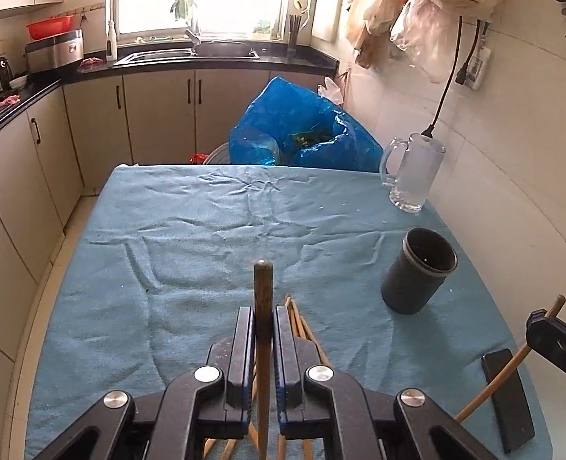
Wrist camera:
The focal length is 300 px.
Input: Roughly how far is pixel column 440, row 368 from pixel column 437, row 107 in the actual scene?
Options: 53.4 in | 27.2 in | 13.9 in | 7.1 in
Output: 27.2 in
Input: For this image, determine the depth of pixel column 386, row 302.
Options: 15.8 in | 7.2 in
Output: 15.8 in
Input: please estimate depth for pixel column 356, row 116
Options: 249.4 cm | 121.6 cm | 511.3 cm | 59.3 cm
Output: 121.6 cm
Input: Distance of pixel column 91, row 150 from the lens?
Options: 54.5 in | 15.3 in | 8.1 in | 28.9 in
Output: 54.5 in
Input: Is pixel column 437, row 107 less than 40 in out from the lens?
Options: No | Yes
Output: Yes
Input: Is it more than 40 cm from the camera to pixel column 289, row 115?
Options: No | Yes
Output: Yes
